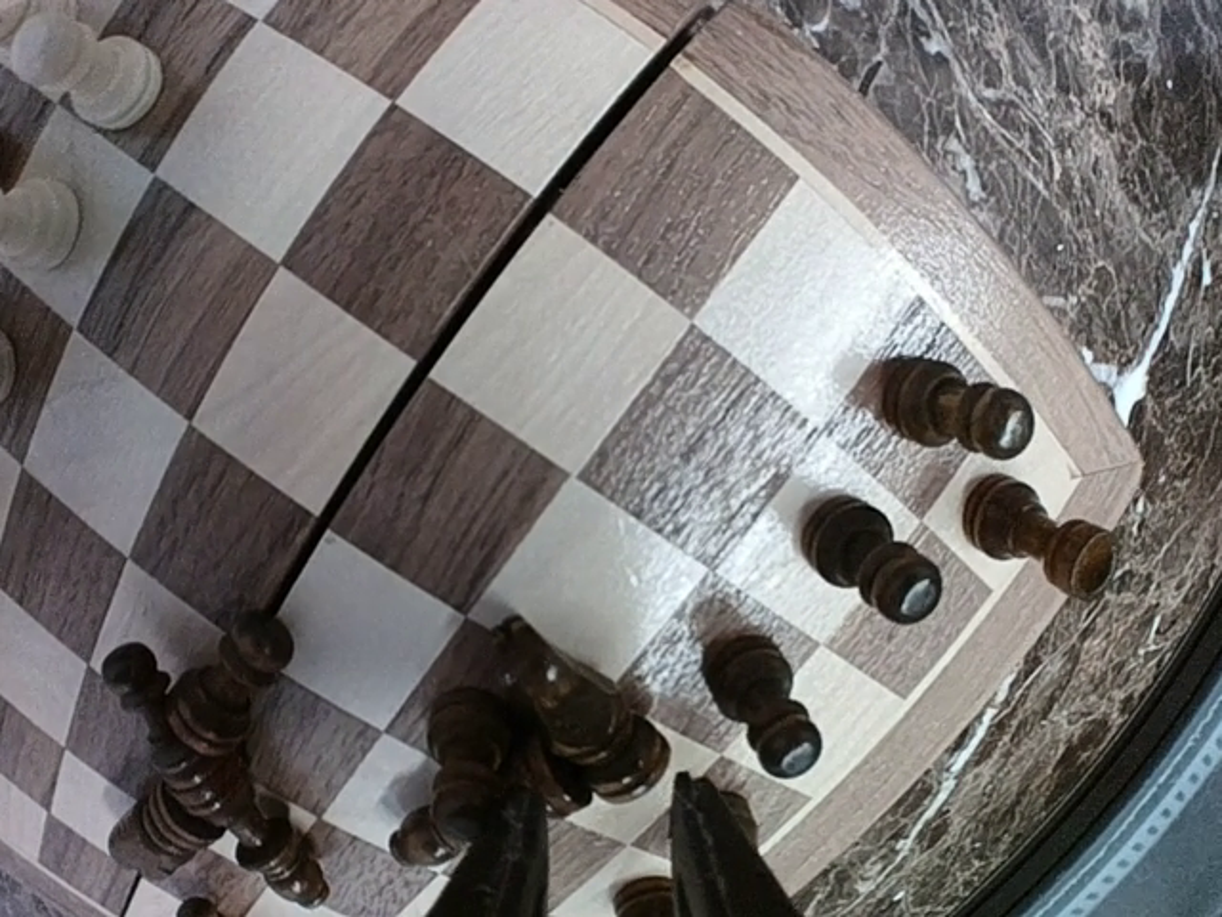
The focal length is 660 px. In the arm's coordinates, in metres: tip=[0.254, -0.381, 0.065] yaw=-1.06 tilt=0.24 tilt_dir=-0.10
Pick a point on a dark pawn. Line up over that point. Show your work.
Dark pawn: at (850, 545)
Spot straight below the gripper: (601, 771)
Offset right in the picture ≈ 0.043 m
Offset up in the picture ≈ 0.036 m
Picture right, in the arm's axes = (cos(yaw), sin(yaw)) = (cos(-1.06), sin(-1.06)) = (0.489, -0.872)
Picture up, in the arm's axes = (-sin(yaw), cos(yaw)) = (0.872, 0.489)
Move = offset right × picture right + offset up × picture up = 0.043 × (0.489, -0.872) + 0.036 × (0.872, 0.489) = (0.052, -0.020) m
New position = tip + move = (0.254, -0.381) + (0.052, -0.020) = (0.306, -0.401) m
Distance to move = √(0.052² + (-0.020)²) = 0.056 m
Lined up before moving (within 0.02 m)? 0.056 ≥ 0.02, so no
